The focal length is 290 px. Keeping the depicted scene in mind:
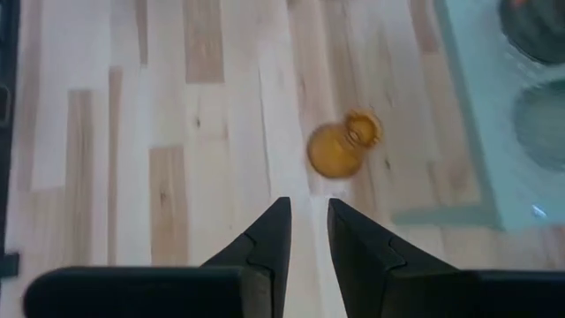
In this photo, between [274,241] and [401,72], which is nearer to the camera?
[274,241]

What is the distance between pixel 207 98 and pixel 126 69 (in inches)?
3.97

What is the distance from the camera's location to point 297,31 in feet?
1.226

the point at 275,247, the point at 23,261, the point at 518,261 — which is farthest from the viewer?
the point at 518,261

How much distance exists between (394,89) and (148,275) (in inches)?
15.35

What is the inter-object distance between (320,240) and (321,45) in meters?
0.246

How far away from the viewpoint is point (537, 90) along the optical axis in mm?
215

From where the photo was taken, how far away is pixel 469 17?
0.725 feet

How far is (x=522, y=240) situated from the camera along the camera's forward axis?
0.352 m

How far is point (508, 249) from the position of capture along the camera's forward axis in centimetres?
34.7

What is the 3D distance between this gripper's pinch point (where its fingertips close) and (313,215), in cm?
22.6

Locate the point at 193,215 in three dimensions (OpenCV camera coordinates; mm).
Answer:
(-98, 61, 314)

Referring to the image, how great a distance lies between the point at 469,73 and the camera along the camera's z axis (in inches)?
8.31

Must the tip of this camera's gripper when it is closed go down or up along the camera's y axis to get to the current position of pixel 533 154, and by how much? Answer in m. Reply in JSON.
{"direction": "up", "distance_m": 0.023}

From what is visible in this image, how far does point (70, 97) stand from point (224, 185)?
0.667 feet

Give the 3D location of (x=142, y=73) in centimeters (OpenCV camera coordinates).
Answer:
(-16.7, -10.3, 33.9)

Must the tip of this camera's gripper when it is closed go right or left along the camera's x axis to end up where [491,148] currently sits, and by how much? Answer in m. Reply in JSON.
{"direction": "right", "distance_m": 0.137}

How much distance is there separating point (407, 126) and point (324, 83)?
0.393 feet

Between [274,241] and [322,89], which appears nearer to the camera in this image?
[274,241]

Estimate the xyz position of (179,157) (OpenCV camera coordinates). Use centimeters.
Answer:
(-11.7, -0.3, 32.4)

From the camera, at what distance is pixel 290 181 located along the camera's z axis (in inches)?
13.13

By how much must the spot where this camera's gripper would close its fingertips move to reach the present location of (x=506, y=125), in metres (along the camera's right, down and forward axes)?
(0.152, -0.044, 0.097)

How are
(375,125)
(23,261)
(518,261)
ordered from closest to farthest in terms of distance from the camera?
(375,125) → (23,261) → (518,261)

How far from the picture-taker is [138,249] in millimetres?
300

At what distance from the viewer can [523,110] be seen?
20.9 cm

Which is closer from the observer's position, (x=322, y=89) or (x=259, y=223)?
(x=259, y=223)

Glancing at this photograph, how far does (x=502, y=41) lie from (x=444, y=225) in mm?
211
